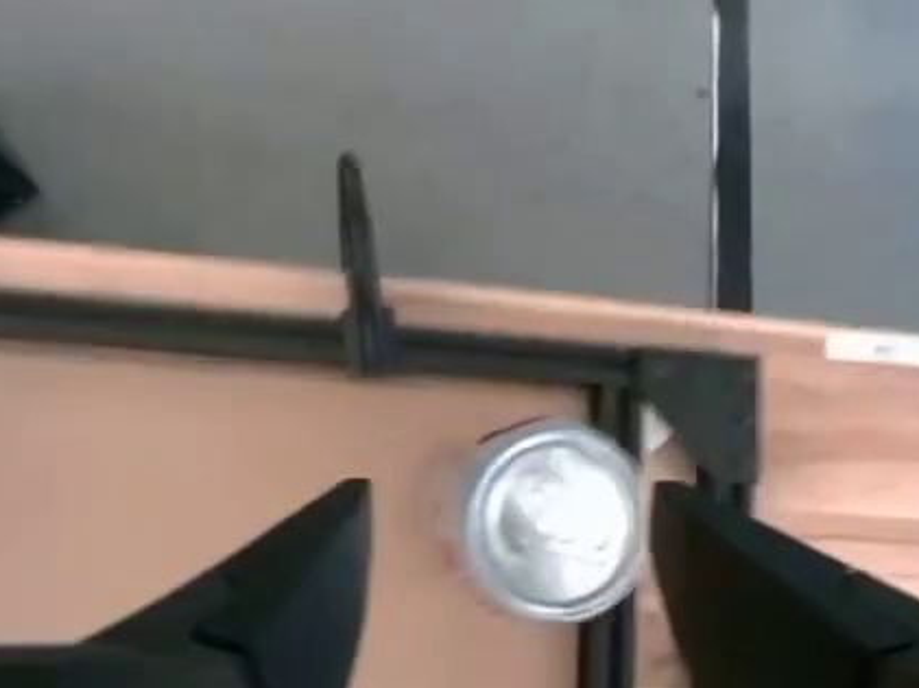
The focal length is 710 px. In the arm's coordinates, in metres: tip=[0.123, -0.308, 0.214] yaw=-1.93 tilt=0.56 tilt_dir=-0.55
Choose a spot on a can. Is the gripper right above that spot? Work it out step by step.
Can: pixel (551, 525)
Where the gripper would land: (419, 523)
Gap right in the image ≈ 0.038 m
Gap up in the image ≈ -0.001 m
Image right, in the arm's axes = (cos(yaw), sin(yaw)) = (cos(-1.93), sin(-1.93)) = (-0.352, -0.936)
Image up, in the arm's axes = (-sin(yaw), cos(yaw)) = (0.936, -0.352)
Move = gap right × image right + gap up × image up = 0.038 × (-0.352, -0.936) + (-0.001) × (0.936, -0.352) = (-0.014, -0.035) m
Target = tip + move = (0.123, -0.308) + (-0.014, -0.035) = (0.109, -0.343) m
Distance to move = √((-0.014)² + (-0.035)²) = 0.038 m
Lined up (within 0.02 m)? 0.038 ≥ 0.02, so no
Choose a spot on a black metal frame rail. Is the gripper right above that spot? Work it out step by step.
Black metal frame rail: pixel (695, 385)
Where the gripper would land: (419, 523)
Gap right in the image ≈ 0.125 m
Gap up in the image ≈ 0.063 m
Image right, in the arm's axes = (cos(yaw), sin(yaw)) = (cos(-1.93), sin(-1.93)) = (-0.352, -0.936)
Image up, in the arm's axes = (-sin(yaw), cos(yaw)) = (0.936, -0.352)
Move = gap right × image right + gap up × image up = 0.125 × (-0.352, -0.936) + 0.063 × (0.936, -0.352) = (0.015, -0.139) m
Target = tip + move = (0.123, -0.308) + (0.015, -0.139) = (0.138, -0.447) m
Distance to move = √(0.015² + (-0.139)²) = 0.140 m
Lined up (within 0.02 m)? 0.140 ≥ 0.02, so no
